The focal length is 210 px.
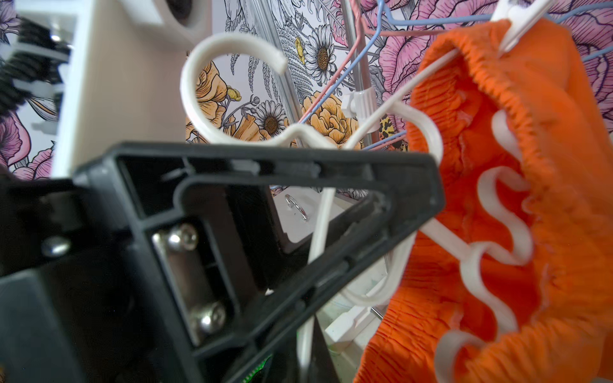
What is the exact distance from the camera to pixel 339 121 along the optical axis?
2.066ft

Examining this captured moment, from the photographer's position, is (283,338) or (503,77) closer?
(283,338)

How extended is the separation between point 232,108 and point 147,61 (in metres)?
0.60

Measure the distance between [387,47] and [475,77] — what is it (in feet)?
1.35

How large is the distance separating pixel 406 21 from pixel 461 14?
0.262 ft

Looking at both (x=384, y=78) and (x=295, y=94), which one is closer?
(x=384, y=78)

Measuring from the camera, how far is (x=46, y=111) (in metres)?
0.42

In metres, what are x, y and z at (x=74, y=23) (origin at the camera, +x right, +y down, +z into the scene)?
(-0.066, -0.049, 0.063)

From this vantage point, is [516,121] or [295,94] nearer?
[516,121]

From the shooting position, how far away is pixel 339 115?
61.7 centimetres

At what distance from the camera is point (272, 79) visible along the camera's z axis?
26.52 inches

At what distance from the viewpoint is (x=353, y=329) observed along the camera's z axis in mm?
429

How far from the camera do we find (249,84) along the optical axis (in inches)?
25.04

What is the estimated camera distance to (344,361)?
421 mm

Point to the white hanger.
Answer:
(448, 240)

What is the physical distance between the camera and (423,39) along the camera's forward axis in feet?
1.22

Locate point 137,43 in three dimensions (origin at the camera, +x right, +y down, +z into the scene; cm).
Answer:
(-5.5, -5.0, 7.3)
